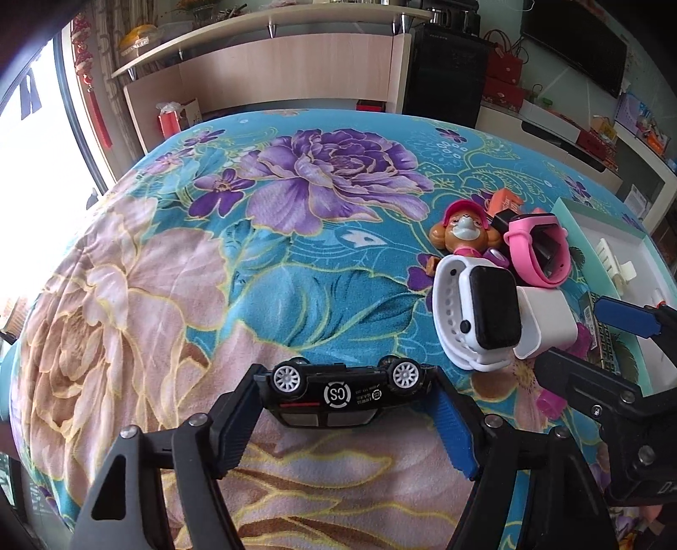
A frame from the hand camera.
- the spot at pixel <496, 393> observed depth: 4.6 inches
- sensor-to-spot at pixel <431, 450> distance: 4.0 inches
- spatial distance the spot at pixel <311, 314> to the spot at pixel <334, 123>: 12.0 inches
- Euclidean distance the spot at pixel <494, 149> to the spot at pixel <378, 441>: 15.7 inches
- the spot at pixel <378, 441>-to-spot at pixel <334, 123> depth gap: 7.9 inches
- distance the spot at pixel <188, 215> to the spot at pixel <431, 450>: 9.5 inches
- farther from viewpoint the spot at pixel <494, 149> vs the spot at pixel <311, 314>: the spot at pixel <494, 149>
